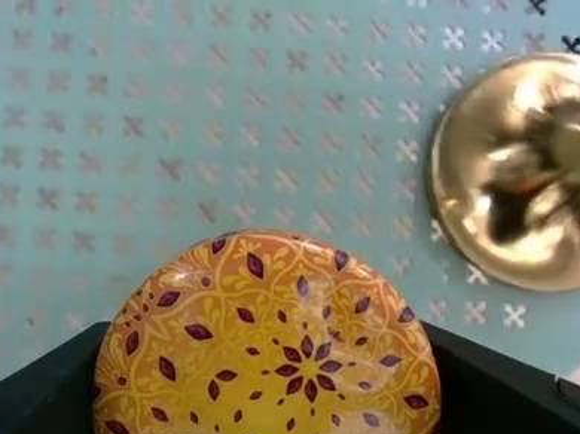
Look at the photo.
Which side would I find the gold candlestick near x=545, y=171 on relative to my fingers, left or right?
right
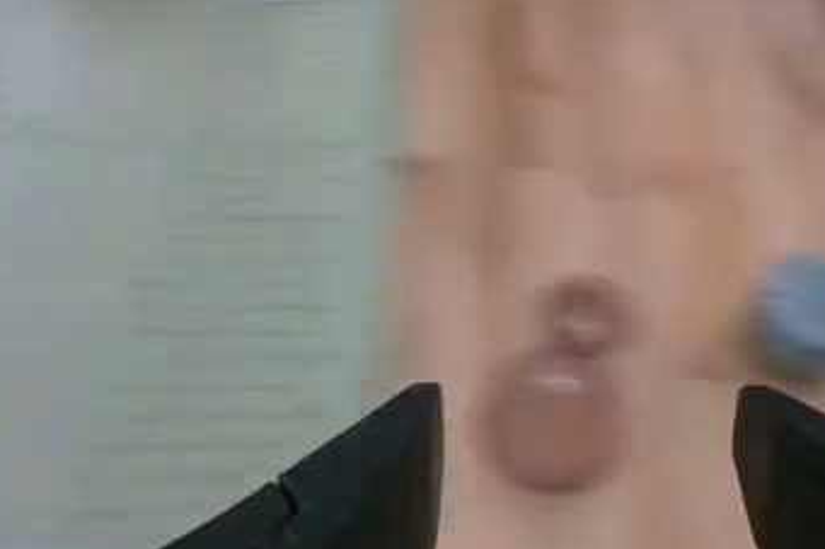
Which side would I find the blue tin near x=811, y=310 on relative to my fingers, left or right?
right
